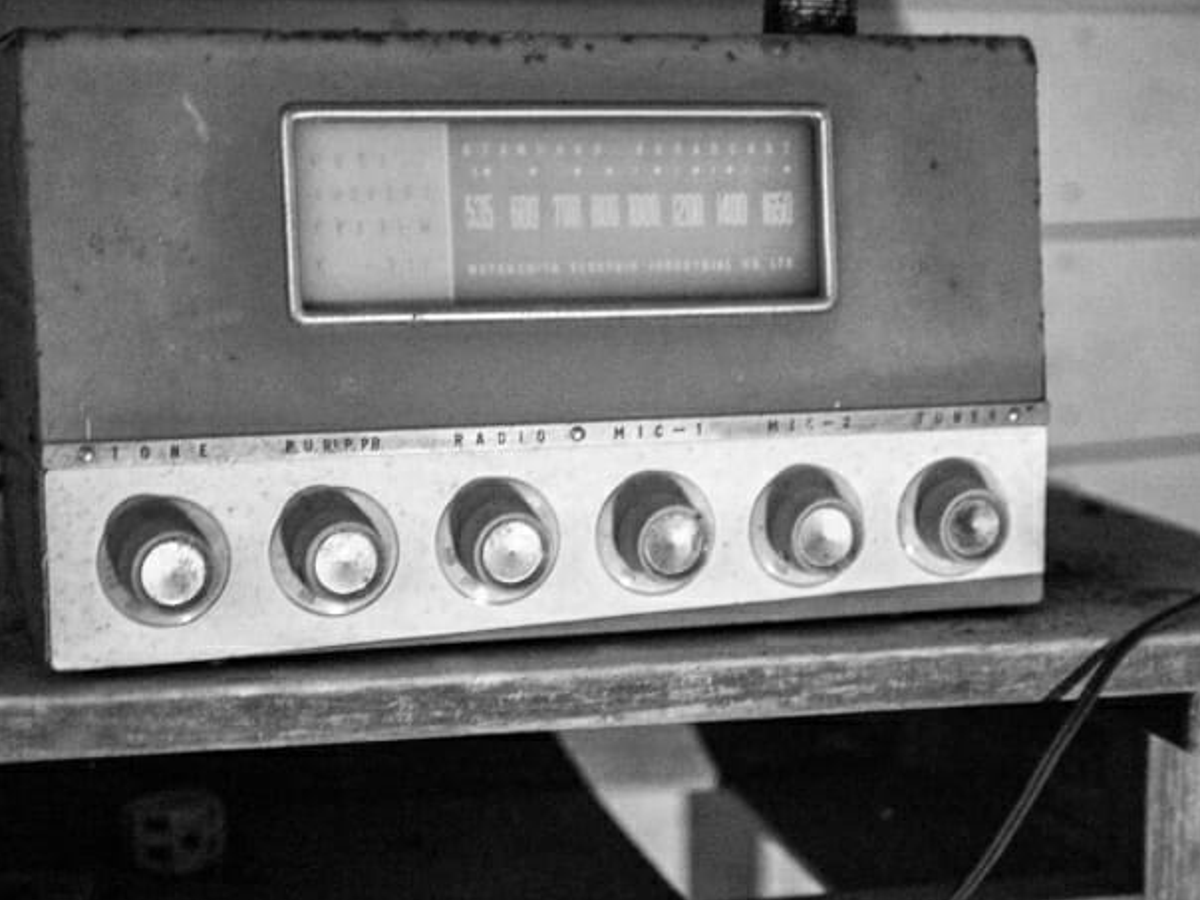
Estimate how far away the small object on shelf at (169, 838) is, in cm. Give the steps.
Edges: (123, 833), (231, 833)
Physical size ≈ 5.7 cm
Size in the image = 231 - 123 = 108 px
Focal length ≈ 2390 px
Depth = focal length * physical size / size in the image = 2390 * 5.7 / 108 = 126.1 cm
